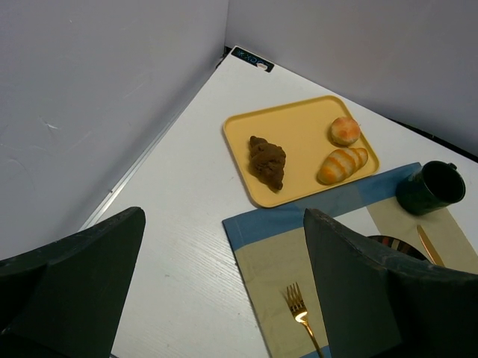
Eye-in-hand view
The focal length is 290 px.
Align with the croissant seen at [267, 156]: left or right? Right
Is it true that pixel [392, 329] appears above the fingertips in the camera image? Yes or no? No
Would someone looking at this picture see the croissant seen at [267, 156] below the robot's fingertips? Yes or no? No
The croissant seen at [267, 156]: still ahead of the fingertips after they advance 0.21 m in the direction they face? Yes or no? Yes
